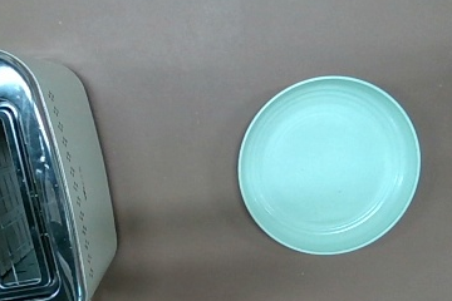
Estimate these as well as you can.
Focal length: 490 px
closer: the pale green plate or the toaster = The toaster
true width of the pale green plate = 19.8 centimetres
